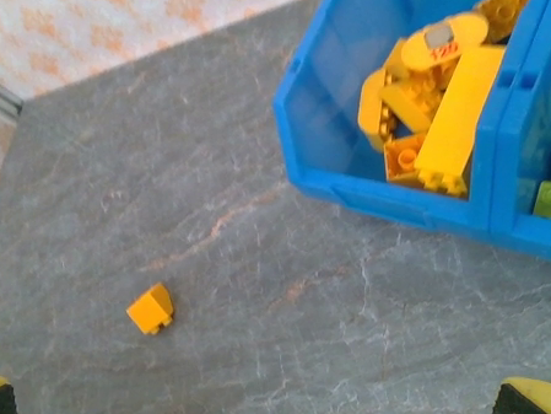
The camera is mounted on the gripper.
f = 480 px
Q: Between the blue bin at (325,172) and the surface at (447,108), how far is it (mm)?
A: Approx. 96 mm
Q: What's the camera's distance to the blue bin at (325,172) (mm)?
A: Approx. 368 mm
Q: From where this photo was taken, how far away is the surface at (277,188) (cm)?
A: Approx. 45.5 cm
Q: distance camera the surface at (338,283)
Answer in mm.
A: Approx. 386 mm
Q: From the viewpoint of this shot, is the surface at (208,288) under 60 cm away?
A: Yes
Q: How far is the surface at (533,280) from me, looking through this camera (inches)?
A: Approx. 12.6 in
